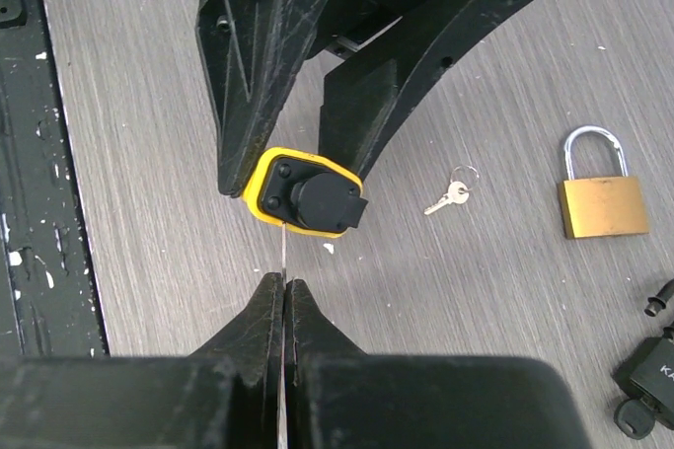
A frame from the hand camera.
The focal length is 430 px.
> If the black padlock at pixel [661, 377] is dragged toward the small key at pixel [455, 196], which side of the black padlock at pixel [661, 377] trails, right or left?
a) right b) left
a)
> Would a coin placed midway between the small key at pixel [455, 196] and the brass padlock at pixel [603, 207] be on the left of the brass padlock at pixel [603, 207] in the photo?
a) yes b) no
a)
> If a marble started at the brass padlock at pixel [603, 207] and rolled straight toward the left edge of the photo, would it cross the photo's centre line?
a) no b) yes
b)
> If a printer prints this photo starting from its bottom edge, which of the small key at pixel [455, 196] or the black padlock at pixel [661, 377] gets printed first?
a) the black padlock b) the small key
a)
